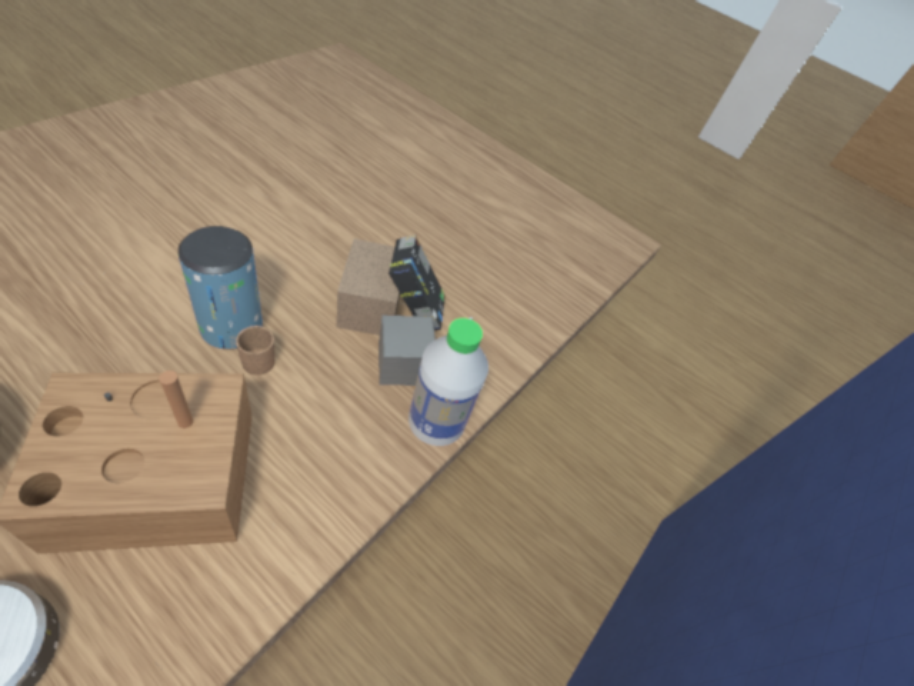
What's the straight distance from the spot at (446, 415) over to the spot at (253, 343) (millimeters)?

229 millimeters

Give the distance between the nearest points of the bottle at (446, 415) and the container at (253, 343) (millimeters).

153 millimeters

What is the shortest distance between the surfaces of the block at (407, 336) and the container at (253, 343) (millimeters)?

110 millimeters

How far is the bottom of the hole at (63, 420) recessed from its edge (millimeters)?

17 millimeters

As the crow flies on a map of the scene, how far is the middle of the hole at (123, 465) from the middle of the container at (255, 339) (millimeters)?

172 millimeters

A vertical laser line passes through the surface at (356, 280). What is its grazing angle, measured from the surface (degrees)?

90°

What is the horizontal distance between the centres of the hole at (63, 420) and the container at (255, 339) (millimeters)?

172 millimeters

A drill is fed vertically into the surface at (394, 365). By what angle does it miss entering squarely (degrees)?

90°

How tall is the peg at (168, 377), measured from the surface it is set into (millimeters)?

65 millimeters

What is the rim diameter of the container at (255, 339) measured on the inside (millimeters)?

33 millimeters

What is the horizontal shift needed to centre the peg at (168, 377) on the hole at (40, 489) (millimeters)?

103 millimeters

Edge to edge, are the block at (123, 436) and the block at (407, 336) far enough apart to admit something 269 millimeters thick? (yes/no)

no

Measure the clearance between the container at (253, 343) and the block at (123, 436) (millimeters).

49 millimeters

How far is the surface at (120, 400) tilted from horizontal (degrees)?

1°

